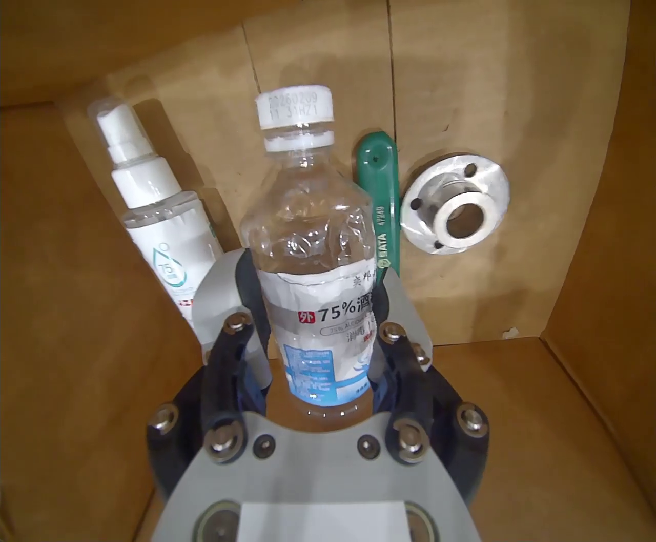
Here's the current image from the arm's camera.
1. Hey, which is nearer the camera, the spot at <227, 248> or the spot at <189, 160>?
the spot at <189, 160>
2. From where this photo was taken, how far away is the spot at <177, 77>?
11 cm
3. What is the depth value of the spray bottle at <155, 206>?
12 cm
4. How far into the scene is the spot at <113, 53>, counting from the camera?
9 cm
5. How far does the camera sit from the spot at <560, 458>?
12 cm
